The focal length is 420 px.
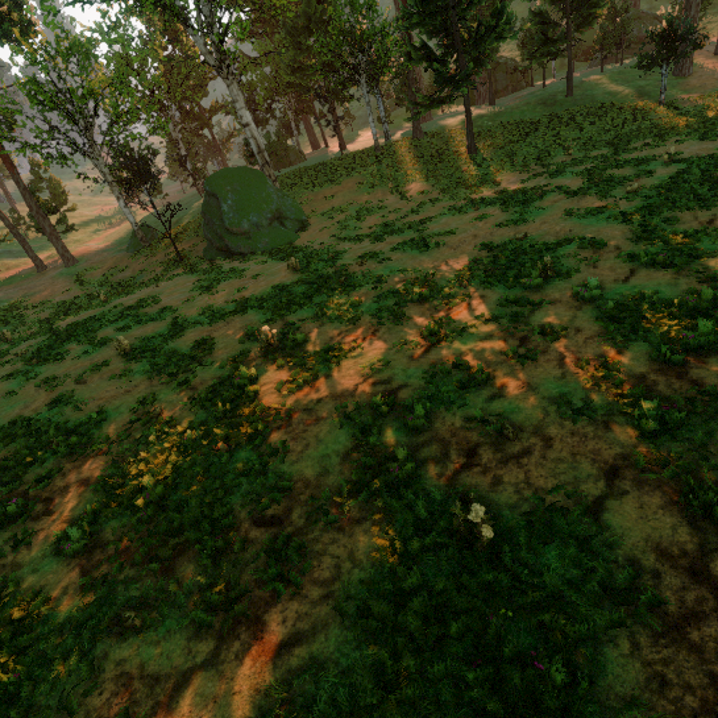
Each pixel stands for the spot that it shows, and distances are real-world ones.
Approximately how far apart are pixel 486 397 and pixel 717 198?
43.8 ft

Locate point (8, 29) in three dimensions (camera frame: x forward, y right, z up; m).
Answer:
(27.41, -23.27, 21.85)

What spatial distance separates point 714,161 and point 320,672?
2391cm

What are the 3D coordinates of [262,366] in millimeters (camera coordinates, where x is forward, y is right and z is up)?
(12294, -2833, -224)

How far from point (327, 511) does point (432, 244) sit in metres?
14.8

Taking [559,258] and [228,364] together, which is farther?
[559,258]

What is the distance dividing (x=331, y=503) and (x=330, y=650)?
2.33 meters

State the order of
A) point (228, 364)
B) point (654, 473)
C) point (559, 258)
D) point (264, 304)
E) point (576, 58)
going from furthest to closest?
point (576, 58) > point (264, 304) > point (559, 258) > point (228, 364) > point (654, 473)

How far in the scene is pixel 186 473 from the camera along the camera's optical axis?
885cm

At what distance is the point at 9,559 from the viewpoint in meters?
7.90

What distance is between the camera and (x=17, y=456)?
11.0 m

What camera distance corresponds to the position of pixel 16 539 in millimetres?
8291

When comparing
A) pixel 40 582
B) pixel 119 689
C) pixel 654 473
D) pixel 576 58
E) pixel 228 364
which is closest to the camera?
pixel 119 689

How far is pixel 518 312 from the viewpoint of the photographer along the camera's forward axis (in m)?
11.9

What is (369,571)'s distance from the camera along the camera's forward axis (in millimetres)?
6121

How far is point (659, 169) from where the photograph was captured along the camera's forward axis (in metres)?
19.6

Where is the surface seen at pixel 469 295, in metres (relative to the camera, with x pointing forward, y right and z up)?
(13.78, 3.58, 2.06)

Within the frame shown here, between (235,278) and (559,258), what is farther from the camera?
(235,278)

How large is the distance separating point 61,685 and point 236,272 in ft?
62.6

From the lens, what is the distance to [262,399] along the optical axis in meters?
10.7

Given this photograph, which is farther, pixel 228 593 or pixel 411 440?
pixel 411 440

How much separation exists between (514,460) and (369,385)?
13.2 feet

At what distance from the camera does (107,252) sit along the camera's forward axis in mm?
35679
